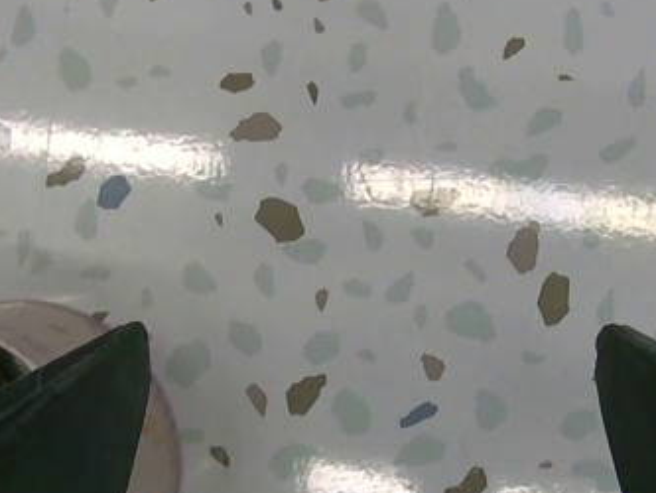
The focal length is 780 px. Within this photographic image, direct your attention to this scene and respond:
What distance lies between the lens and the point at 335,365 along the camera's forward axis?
0.31m

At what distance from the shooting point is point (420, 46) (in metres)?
0.30

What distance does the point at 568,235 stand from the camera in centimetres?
29.5

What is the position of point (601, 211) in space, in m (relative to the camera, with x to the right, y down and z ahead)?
(0.106, -0.013, 0.293)

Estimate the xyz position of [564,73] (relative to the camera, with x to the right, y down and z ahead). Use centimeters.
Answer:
(9.2, -6.7, 29.5)

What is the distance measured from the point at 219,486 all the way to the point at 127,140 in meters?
0.15

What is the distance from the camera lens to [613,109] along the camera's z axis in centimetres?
29.2

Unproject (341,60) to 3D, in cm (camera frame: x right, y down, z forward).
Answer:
(0.6, -7.4, 31.0)

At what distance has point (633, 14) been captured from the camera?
291 mm

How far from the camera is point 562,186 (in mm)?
296

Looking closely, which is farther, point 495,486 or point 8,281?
point 8,281

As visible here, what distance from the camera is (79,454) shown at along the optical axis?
0.383 ft

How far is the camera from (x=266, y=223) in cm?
31.4

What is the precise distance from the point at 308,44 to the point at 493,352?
0.14 metres

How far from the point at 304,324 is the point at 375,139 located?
3.11 inches

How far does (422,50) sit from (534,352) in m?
0.13

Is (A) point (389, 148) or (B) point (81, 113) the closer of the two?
(A) point (389, 148)

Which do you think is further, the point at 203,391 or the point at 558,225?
the point at 203,391

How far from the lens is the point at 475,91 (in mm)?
301

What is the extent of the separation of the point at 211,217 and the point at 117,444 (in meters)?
0.19

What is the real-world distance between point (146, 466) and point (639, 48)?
0.798ft
